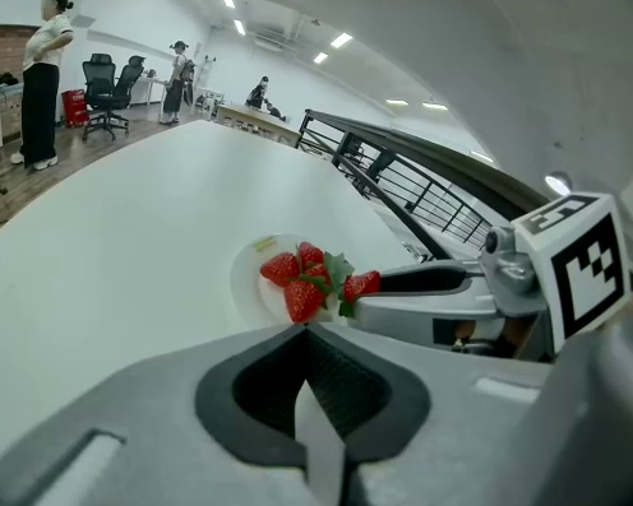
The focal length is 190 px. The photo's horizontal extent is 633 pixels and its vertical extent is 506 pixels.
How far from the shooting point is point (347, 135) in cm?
97.4

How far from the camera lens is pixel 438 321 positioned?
0.351ft

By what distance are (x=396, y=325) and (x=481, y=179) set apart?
16.90 inches

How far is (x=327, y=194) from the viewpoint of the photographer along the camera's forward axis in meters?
0.464

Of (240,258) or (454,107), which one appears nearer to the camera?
(240,258)

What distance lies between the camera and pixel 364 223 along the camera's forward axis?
1.353 feet

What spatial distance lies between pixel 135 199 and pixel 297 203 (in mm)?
264

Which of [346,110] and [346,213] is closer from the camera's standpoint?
[346,213]

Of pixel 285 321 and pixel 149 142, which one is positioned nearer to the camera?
pixel 285 321

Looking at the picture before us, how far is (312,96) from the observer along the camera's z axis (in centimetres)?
481.7

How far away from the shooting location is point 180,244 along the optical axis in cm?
17.4

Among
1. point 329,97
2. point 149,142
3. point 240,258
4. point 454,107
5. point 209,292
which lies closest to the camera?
point 209,292

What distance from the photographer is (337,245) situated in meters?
0.301

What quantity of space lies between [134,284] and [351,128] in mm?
1143

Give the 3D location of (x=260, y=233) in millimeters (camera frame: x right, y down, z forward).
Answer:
(-73, -25, 245)

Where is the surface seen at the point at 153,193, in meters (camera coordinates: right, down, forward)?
(-0.220, -0.077, 0.203)

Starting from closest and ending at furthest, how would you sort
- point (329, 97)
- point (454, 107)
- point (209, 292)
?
1. point (209, 292)
2. point (454, 107)
3. point (329, 97)

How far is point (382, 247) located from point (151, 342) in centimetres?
35.8

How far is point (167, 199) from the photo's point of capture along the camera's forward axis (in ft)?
0.687

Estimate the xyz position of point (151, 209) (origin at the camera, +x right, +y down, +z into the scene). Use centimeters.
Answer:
(-20.0, -4.8, 18.3)

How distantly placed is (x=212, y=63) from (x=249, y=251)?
742.4cm

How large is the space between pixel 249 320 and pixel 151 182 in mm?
253

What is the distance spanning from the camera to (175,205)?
0.208 metres
